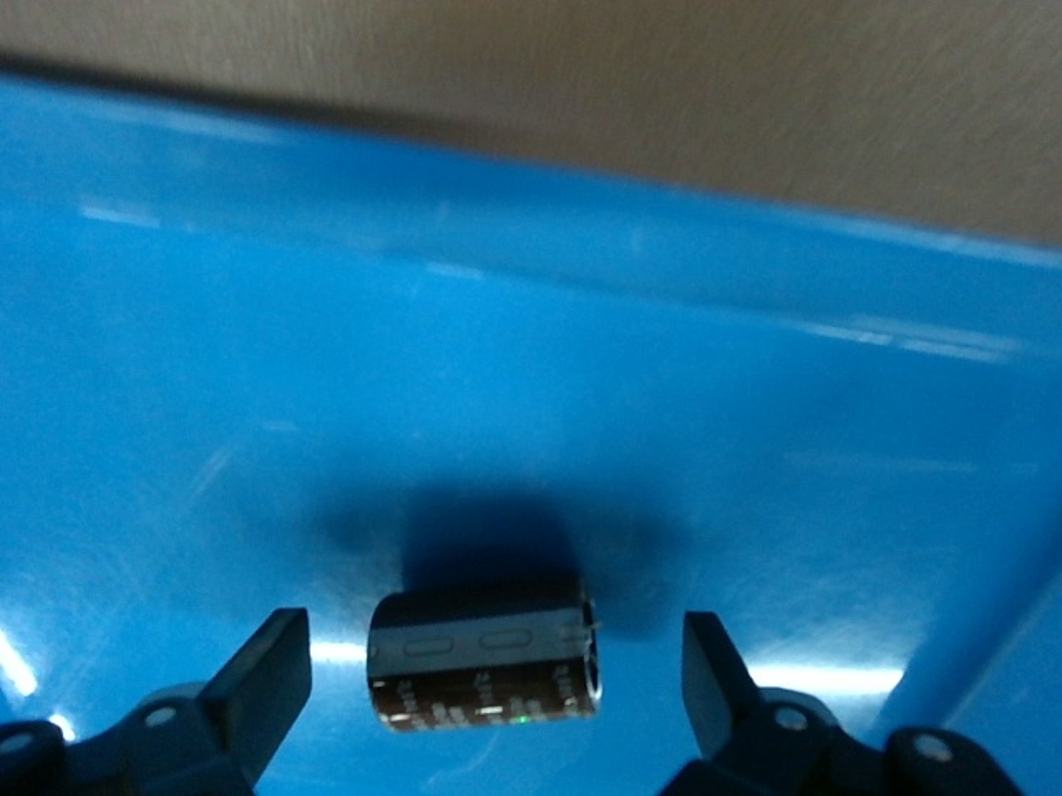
Before I go further, how long is the capacitor seen at <485, 652>?
(1) 0.05 m (2) 0.08 m

(1)

Let's figure out how wide the capacitor seen at <485, 652> is.
(1) 0.03 m (2) 0.01 m

(1)

how far is the blue tray seen at <747, 415> from the capacitor seen at <485, 652> in real life
(1) 0.04 m (2) 0.02 m (3) 0.07 m

(3)

